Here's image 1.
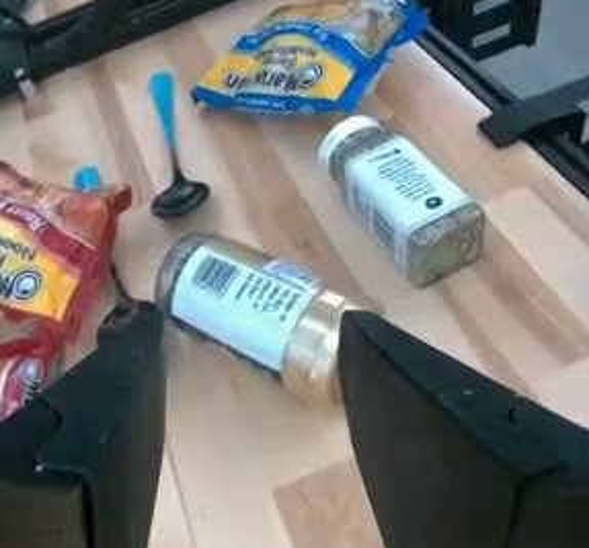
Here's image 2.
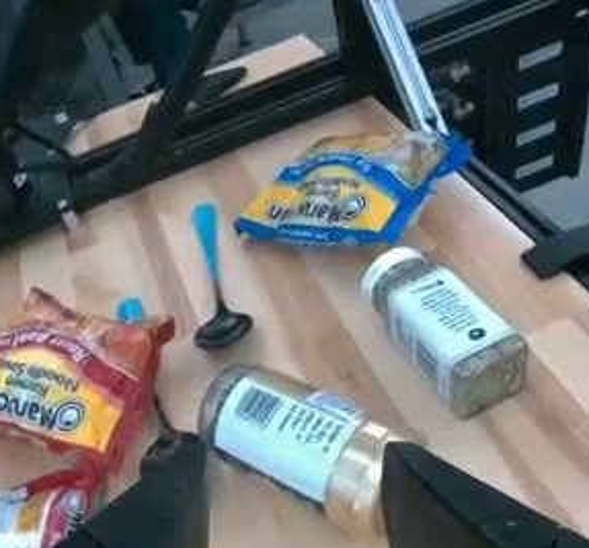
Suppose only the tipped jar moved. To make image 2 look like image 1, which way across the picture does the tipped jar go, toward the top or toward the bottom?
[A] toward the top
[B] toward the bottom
[A] toward the top
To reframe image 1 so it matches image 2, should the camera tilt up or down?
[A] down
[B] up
[B] up
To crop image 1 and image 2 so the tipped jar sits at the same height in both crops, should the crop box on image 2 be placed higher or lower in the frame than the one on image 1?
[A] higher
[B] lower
[B] lower
